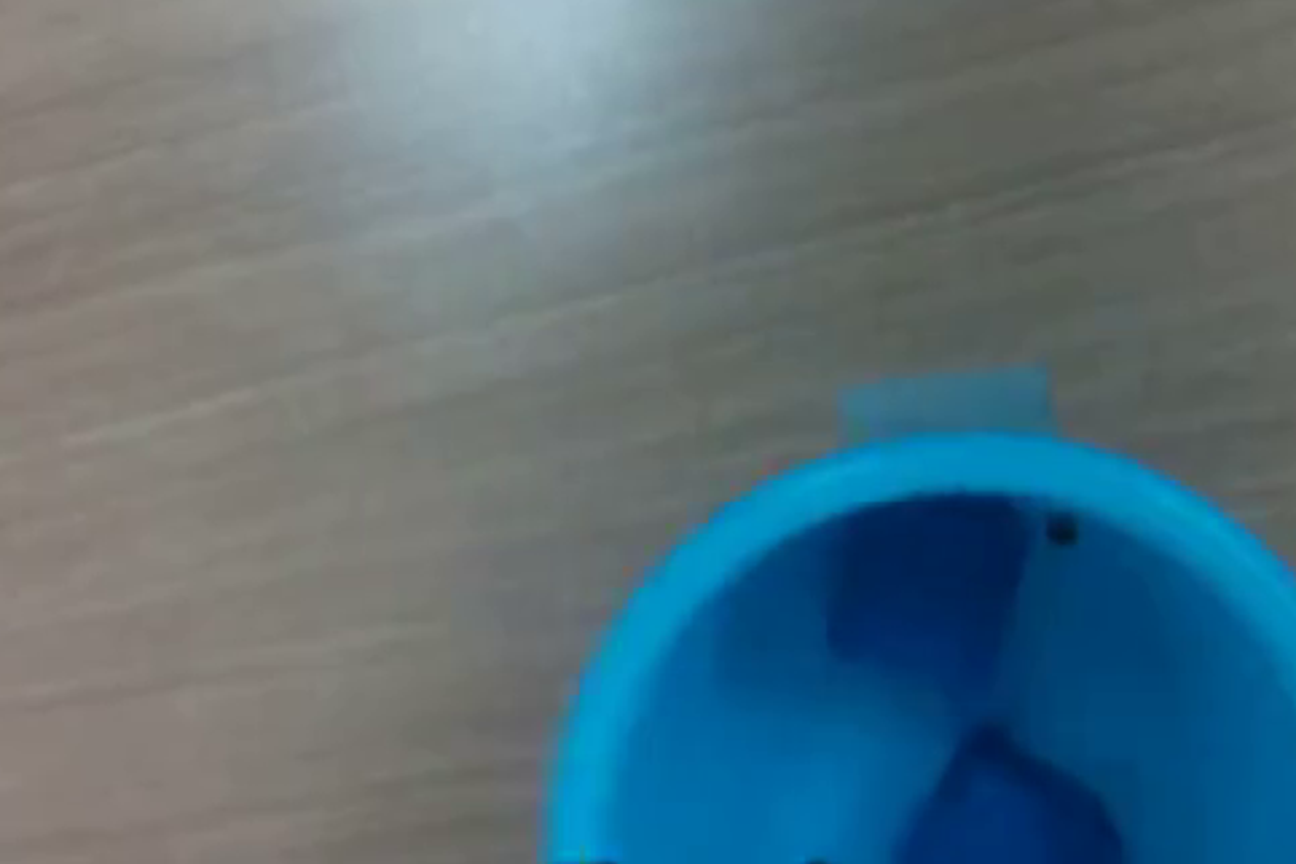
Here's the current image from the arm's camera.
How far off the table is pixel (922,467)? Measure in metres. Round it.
0.07 m
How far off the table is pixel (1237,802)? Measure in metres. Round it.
0.04 m
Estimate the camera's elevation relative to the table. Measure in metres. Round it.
0.27 m
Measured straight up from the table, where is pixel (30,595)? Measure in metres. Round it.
0.00 m
